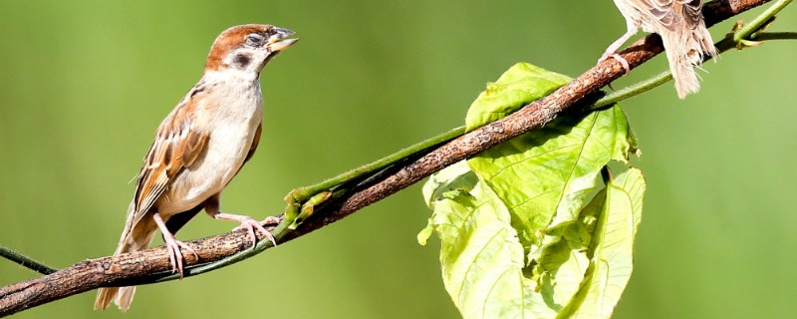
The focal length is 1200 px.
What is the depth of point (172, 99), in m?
0.486
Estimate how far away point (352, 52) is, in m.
0.495
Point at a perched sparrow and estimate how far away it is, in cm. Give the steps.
Position in the image: (201, 148)
Edges: (118, 305), (267, 26)
Apparent size = √((267 - 118)² + (305 - 26)²) = 316 px
Physical size ≈ 12.7 cm
Depth = focal length × physical size / apparent size = 1200 × 12.7 / 316 = 48.2 cm
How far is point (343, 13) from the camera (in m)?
0.496
